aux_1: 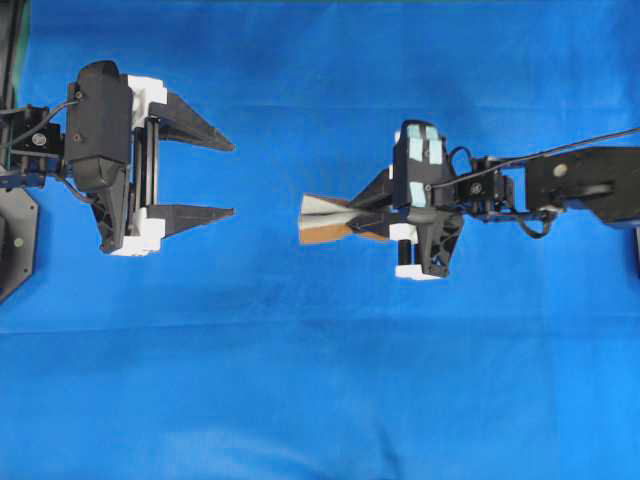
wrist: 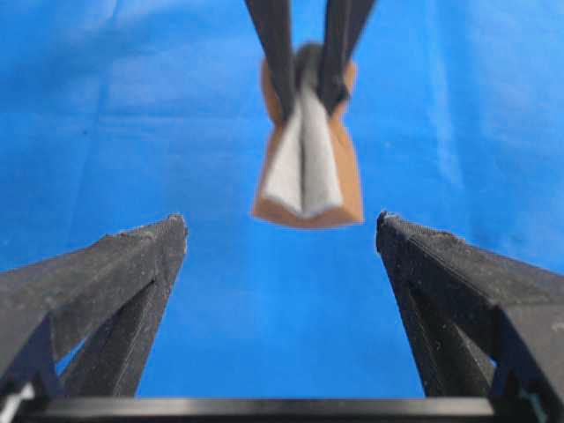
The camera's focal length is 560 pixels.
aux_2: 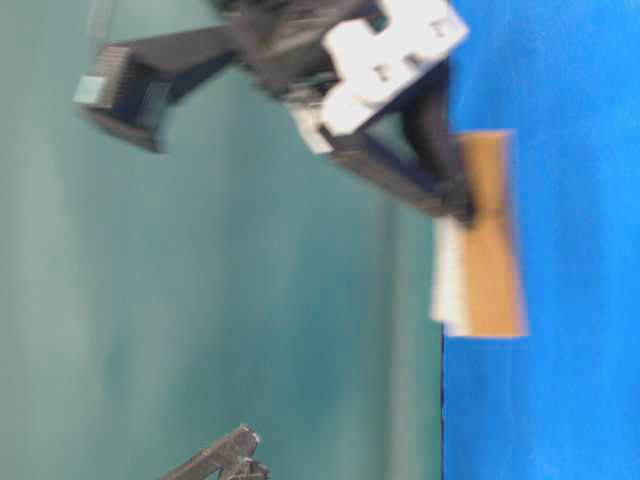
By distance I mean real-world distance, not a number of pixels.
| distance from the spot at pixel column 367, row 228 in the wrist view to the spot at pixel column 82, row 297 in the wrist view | 29.5 centimeters |
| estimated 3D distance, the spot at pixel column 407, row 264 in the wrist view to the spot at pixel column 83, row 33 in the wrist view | 42.8 centimeters |
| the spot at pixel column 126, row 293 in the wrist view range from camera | 12.2 centimeters |
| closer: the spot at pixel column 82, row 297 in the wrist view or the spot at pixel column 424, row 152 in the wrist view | The spot at pixel column 82, row 297 in the wrist view |
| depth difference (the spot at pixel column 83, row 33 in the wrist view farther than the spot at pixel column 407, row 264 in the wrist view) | 34.4 centimeters |
